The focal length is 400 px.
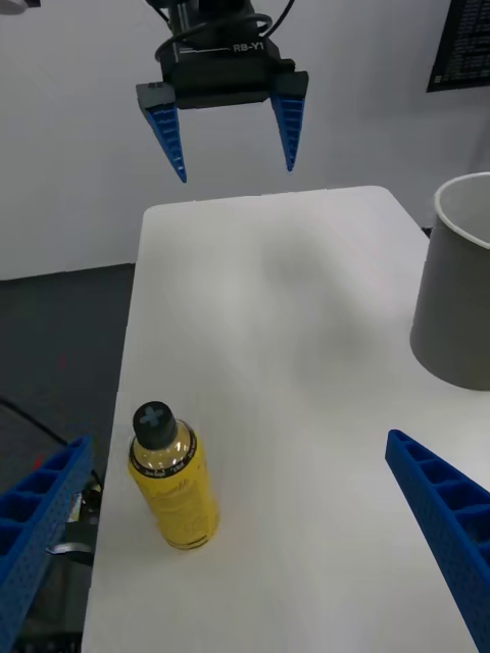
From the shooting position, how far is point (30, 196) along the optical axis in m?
1.71

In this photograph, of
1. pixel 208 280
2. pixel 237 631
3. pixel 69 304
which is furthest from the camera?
pixel 69 304

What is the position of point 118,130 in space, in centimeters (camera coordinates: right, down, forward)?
(-48.6, -79.5, 158.5)

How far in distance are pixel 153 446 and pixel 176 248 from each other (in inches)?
23.48

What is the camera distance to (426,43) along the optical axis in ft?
5.03

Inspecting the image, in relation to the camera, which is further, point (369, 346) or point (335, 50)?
point (335, 50)

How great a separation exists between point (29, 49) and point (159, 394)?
4.801ft

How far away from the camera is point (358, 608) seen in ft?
1.23

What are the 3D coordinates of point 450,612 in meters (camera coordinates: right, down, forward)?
(0.195, 0.265, 0.370)

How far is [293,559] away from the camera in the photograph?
0.41 meters

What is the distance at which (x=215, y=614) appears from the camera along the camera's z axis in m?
0.37

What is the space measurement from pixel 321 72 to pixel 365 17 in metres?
0.22

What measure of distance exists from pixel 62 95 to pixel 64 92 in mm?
14

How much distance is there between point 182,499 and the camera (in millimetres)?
333

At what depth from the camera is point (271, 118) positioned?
1.64 metres

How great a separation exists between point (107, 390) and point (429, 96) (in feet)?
5.84

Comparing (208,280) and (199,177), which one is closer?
(208,280)

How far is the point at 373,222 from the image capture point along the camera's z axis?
2.870ft

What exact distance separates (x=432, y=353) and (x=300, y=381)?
0.611ft

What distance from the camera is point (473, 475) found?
464 millimetres

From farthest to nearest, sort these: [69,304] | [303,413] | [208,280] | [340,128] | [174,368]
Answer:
[69,304], [340,128], [208,280], [174,368], [303,413]

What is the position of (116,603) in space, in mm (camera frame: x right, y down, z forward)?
(-120, 264, 382)

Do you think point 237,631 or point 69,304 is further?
point 69,304
